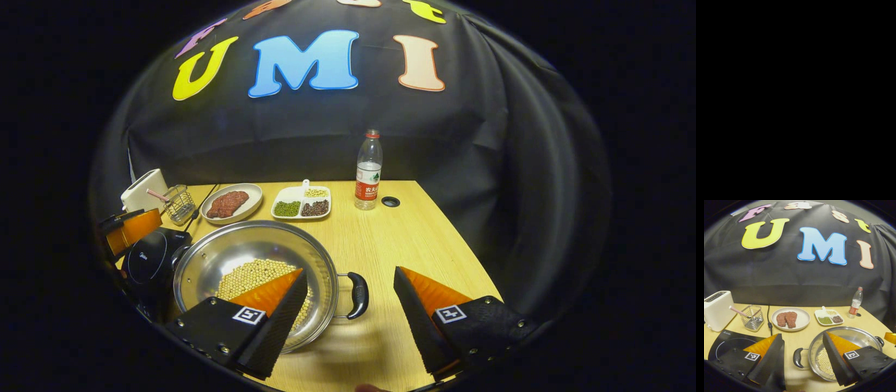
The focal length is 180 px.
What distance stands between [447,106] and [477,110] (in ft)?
0.471

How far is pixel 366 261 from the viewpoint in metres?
0.309

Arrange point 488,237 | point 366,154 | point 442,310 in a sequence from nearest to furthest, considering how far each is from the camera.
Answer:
point 442,310 < point 366,154 < point 488,237

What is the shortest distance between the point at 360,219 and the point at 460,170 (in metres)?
0.454

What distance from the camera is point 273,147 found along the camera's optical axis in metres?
0.509

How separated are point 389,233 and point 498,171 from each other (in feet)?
1.819

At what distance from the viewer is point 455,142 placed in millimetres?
516

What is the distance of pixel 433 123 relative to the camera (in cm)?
48.2

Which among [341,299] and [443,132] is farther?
[443,132]

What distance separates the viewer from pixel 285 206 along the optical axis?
44.9 centimetres

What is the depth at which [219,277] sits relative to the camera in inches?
8.64

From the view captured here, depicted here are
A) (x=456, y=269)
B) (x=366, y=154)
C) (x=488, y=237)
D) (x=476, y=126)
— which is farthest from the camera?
(x=488, y=237)

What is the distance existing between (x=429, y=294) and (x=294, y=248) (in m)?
0.234

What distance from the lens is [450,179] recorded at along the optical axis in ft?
1.931

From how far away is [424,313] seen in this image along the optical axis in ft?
0.243

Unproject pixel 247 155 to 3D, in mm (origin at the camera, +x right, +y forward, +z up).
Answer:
(-348, 513, 176)

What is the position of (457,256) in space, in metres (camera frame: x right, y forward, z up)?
(0.228, 0.302, -0.134)

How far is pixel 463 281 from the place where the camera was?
0.243 metres

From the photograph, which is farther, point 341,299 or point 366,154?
point 366,154

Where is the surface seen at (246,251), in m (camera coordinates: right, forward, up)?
(-0.195, 0.279, -0.111)

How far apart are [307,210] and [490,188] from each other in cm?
68.3

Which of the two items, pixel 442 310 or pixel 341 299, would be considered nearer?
pixel 442 310

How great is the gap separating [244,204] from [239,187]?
0.309 feet
